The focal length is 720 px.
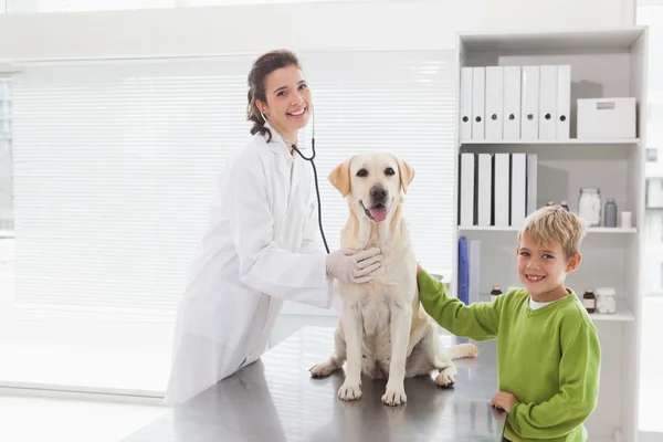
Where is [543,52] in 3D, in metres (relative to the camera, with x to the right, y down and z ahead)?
(0.98, -0.78, 3.33)

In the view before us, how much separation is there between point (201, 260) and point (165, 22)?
6.98 feet

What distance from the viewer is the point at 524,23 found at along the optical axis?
338 cm

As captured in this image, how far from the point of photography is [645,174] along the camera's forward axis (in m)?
3.20

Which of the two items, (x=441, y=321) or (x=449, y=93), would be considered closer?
(x=441, y=321)

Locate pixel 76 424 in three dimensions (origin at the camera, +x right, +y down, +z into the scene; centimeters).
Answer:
(-133, 107, 378)

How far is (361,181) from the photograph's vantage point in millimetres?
1601

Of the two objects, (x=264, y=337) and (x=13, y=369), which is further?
(x=13, y=369)

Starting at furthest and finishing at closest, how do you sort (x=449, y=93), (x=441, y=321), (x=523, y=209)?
1. (x=449, y=93)
2. (x=523, y=209)
3. (x=441, y=321)

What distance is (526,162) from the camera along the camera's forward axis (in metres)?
3.05

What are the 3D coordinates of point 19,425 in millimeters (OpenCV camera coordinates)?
(-1636, 1074, 3781)

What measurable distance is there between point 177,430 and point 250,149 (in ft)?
2.49

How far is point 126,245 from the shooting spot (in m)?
4.09

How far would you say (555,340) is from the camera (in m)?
1.58

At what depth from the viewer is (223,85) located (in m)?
3.89

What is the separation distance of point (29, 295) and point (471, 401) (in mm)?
3333

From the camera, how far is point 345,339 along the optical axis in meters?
1.69

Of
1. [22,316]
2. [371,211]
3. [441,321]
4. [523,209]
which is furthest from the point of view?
[22,316]

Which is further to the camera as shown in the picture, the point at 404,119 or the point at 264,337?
the point at 404,119

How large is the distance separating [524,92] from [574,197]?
627mm

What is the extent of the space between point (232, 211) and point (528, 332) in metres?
0.78

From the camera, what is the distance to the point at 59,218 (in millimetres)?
4168

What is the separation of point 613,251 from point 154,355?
2537 mm
